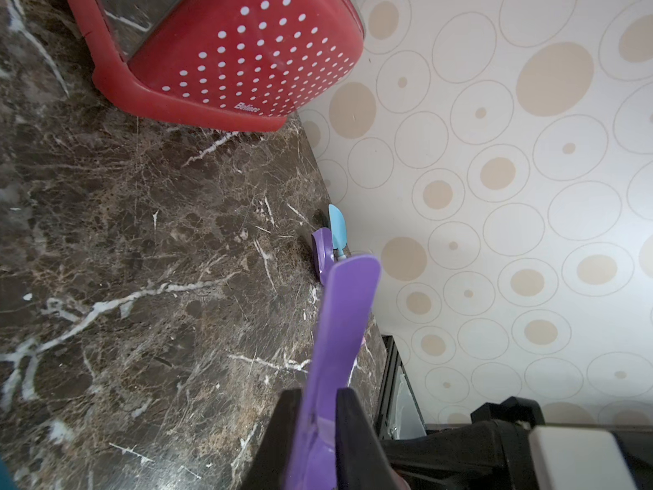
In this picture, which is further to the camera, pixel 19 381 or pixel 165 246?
pixel 165 246

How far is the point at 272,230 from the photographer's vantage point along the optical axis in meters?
0.396

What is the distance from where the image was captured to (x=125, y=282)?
8.37 inches

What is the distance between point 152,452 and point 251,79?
1.002 feet

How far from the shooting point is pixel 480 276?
636mm

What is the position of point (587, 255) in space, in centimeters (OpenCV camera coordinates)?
(50.4, 1.9, 56.0)

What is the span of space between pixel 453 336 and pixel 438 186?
1.138 ft

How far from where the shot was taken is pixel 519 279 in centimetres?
61.2

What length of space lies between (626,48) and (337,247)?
0.551 m

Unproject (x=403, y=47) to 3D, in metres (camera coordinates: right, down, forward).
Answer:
(0.150, -0.361, 0.549)

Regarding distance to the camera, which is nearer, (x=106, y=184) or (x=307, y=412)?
(x=307, y=412)

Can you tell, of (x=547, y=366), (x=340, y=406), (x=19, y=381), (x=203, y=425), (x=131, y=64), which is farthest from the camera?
(x=547, y=366)

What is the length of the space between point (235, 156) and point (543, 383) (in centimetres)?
80.0

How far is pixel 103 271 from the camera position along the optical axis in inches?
7.91

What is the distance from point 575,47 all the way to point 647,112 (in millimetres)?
151

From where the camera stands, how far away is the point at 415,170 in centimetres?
61.0

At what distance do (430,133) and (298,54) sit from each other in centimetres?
39.6

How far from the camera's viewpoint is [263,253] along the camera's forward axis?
0.367 metres

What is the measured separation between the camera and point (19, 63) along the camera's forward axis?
0.615 ft

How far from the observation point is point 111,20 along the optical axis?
25.2cm

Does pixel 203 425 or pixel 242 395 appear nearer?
pixel 203 425

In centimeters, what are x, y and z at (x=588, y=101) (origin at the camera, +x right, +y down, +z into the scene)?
(44.5, -22.9, 49.0)

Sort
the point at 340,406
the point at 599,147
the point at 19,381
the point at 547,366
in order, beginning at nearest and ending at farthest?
the point at 340,406 → the point at 19,381 → the point at 599,147 → the point at 547,366
